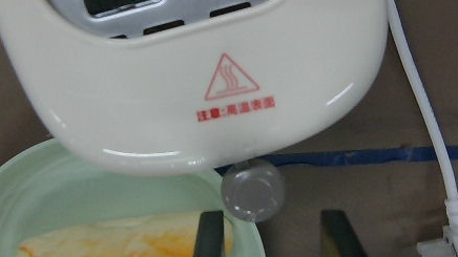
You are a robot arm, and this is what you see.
Question: Find the gripper displacement, left-right and up-down in the camera view, that aligns it with the grey round knob. (in centimeters) Return JSON. Positive means right and down.
Answer: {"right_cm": -0.6, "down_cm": -0.9}

Question: How far is the grey round knob beyond where the jaws currently end, along the gripper axis in centimeters? Return JSON.
Answer: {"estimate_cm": 2.2}

